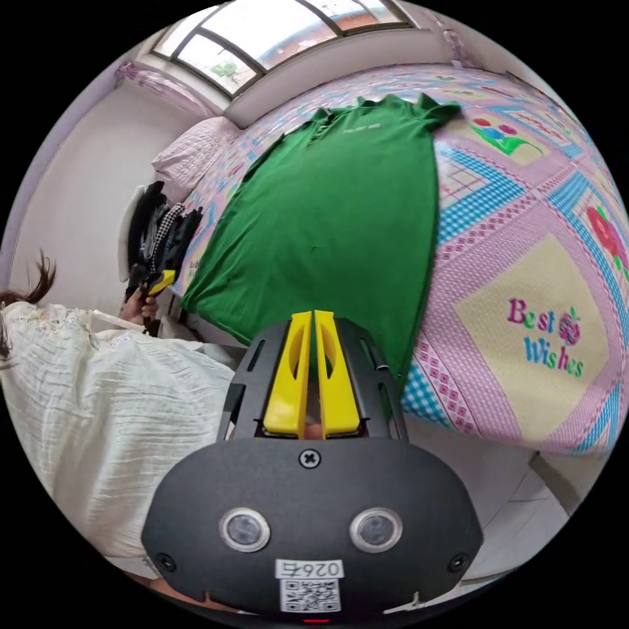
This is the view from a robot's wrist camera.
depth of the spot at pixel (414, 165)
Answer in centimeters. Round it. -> The camera is 22 cm from the spot at pixel (414, 165).
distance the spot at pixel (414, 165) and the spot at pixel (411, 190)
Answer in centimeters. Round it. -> It's about 7 cm.
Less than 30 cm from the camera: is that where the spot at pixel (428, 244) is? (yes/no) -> yes
